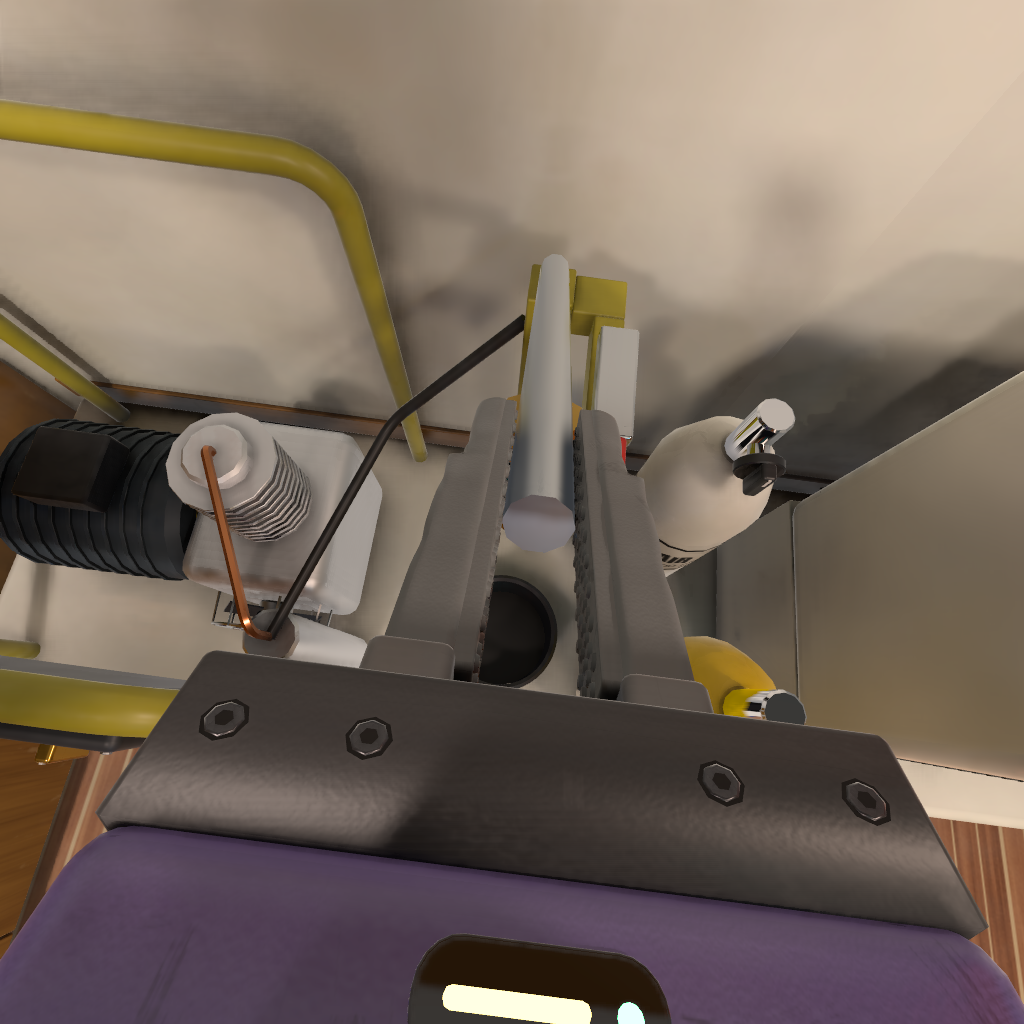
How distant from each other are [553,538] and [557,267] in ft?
0.74

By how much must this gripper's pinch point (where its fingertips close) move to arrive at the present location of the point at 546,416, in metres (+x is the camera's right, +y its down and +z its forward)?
(0.000, -0.003, -0.007)

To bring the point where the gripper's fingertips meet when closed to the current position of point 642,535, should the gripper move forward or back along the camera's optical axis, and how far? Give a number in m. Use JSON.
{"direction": "back", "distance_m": 0.057}

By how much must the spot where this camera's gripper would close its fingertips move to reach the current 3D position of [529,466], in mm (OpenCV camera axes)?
(-6, 14, -28)

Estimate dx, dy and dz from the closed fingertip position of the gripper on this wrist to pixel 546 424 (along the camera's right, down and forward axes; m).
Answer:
(0.000, 0.000, -0.011)

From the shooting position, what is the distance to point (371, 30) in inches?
12.60

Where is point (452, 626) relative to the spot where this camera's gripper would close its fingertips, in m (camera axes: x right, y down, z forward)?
(-0.019, 0.043, -0.082)

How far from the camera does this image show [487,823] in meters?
0.05

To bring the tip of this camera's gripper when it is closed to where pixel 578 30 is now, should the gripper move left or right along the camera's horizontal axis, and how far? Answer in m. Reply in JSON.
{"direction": "right", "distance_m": 0.028}

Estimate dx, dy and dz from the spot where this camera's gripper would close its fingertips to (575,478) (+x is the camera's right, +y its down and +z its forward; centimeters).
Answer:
(0.7, 1.6, -1.7)

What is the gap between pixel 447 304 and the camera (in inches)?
21.48

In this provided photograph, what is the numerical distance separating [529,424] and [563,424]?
0.034 feet

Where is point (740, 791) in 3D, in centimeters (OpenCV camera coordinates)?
(2.4, 2.9, 5.6)

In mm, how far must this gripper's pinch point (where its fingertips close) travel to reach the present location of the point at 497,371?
506

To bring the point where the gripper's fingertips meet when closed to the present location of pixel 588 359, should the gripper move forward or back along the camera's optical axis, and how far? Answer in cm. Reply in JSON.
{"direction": "forward", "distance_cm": 18.9}

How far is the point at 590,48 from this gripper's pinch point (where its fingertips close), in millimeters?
287

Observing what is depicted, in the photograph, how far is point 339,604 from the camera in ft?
2.25

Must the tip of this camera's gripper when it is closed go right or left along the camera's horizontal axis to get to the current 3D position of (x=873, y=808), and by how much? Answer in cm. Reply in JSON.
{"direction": "right", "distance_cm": 2.7}

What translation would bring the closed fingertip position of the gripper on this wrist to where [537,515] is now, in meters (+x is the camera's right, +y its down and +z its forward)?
(-0.004, 0.026, -0.036)
